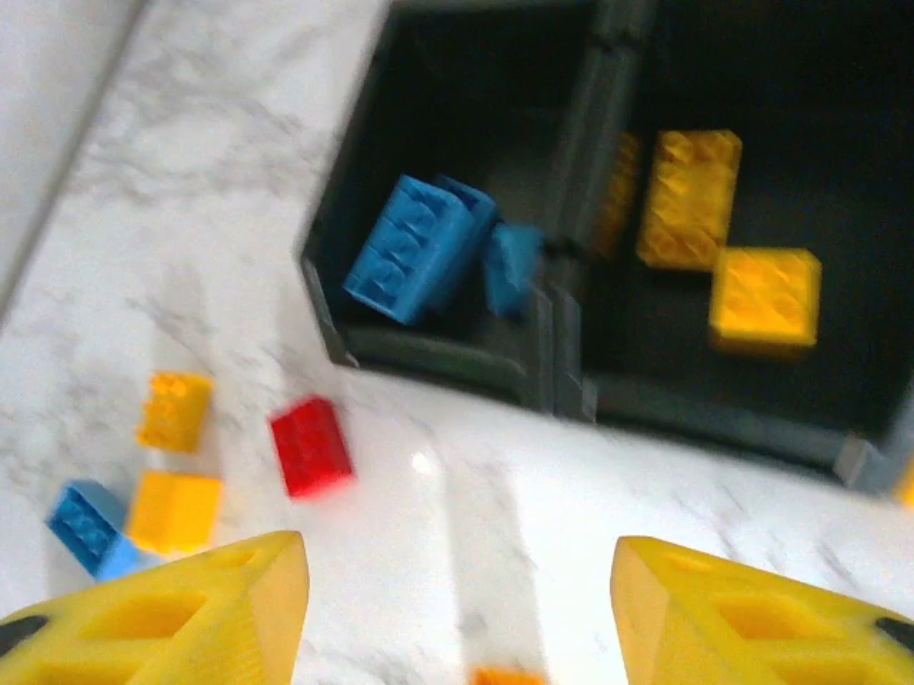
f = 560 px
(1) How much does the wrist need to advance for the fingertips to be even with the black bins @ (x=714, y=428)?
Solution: 107 millimetres along the approach axis.
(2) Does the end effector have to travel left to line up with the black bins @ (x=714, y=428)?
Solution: no
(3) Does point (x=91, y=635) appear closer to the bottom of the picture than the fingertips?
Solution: Yes.
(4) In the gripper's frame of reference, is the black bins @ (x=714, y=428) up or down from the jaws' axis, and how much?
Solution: Move 42 millimetres down.
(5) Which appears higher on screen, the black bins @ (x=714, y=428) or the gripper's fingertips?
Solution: In the image, the black bins @ (x=714, y=428) appears higher than the gripper's fingertips.
